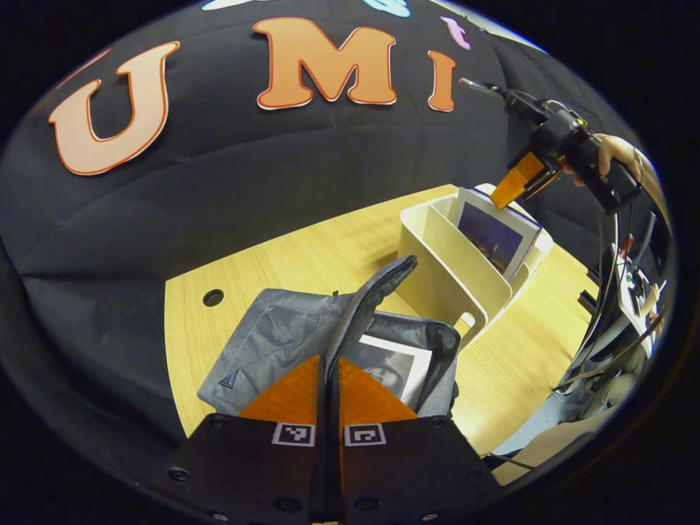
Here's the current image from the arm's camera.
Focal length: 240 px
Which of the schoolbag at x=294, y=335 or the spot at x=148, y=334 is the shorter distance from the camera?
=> the schoolbag at x=294, y=335
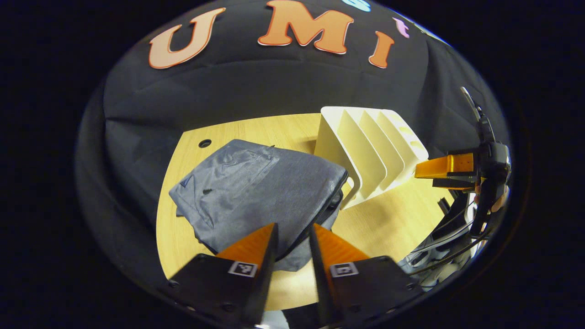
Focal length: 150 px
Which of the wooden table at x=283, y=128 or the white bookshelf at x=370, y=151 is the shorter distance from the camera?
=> the white bookshelf
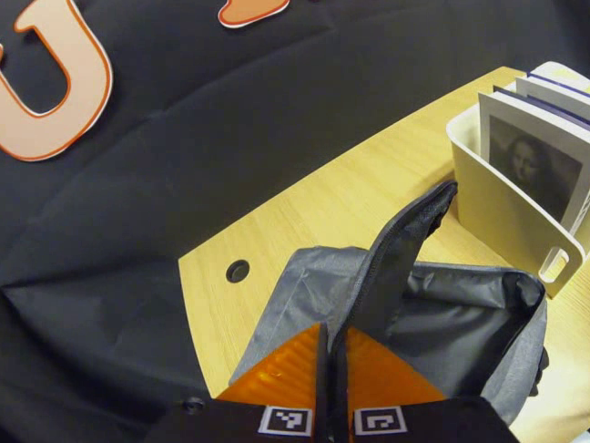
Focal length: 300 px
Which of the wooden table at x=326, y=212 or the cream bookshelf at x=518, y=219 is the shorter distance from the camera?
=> the cream bookshelf
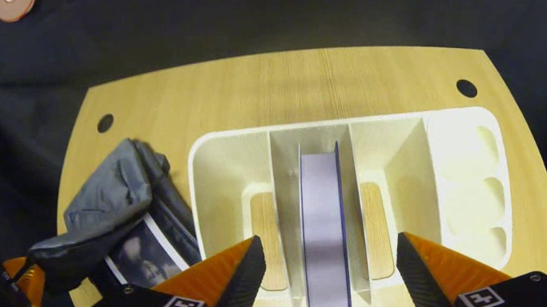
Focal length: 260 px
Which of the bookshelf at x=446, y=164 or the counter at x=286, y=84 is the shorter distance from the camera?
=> the bookshelf
